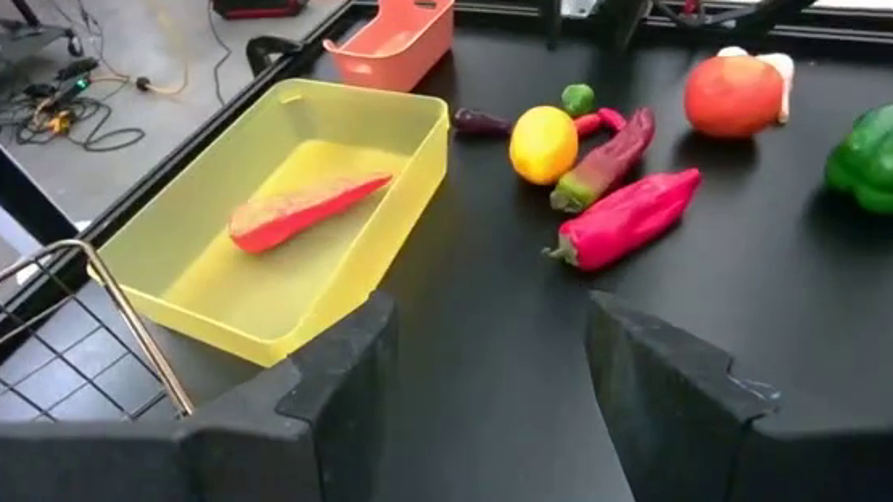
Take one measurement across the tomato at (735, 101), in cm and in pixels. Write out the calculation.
Actual size ≈ 6.7 cm
Opposite edges: (735, 57), (735, 137)
Size in the image = 137 − 57 = 80 px
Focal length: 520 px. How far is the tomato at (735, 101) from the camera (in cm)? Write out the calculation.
Distance = focal length × actual size ÷ size in the image = 520 × 6.7 ÷ 80 = 43.5 cm
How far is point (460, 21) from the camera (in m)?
0.680
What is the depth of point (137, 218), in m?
0.395
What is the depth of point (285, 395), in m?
0.064
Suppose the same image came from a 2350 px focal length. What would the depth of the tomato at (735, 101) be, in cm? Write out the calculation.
Distance = focal length × actual size ÷ size in the image = 2350 × 6.7 ÷ 80 = 196.8 cm
